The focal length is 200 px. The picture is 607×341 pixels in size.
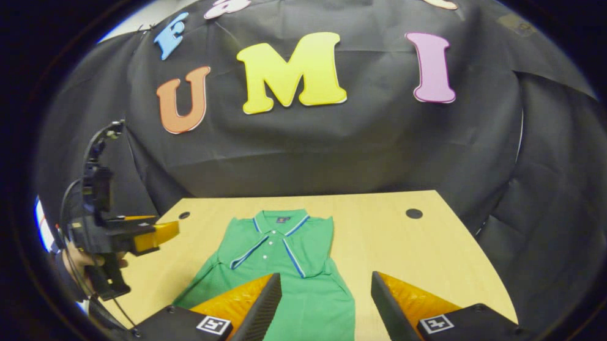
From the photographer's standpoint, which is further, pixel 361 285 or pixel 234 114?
pixel 234 114

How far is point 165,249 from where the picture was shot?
1.573ft

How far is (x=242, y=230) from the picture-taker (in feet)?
1.822

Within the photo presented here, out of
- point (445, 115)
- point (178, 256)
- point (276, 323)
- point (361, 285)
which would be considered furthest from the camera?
point (445, 115)

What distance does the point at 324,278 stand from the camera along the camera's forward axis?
1.149 ft

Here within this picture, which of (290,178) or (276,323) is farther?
(290,178)

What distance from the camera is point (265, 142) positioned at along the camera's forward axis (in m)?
0.678

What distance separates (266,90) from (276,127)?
156 mm

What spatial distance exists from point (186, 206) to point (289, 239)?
552 millimetres

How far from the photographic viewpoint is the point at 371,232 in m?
0.479

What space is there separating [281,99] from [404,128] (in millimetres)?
415

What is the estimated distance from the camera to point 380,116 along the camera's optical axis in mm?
570

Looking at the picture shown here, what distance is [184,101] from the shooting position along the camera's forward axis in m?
0.670

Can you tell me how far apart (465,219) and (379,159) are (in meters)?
0.539

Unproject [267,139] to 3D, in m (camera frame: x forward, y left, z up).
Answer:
(0.674, 0.128, 0.126)

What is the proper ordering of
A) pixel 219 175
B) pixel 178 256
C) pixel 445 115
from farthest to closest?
pixel 219 175, pixel 445 115, pixel 178 256

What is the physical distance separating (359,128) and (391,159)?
0.165 metres

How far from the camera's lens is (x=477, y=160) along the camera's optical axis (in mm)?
532

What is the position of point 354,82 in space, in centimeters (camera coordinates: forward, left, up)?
(55.1, -15.1, 31.9)

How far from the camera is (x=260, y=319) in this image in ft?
0.264

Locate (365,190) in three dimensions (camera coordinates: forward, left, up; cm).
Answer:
(68.9, -22.6, -8.0)

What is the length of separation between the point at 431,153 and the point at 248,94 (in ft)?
2.218

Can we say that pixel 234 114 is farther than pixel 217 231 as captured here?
Yes
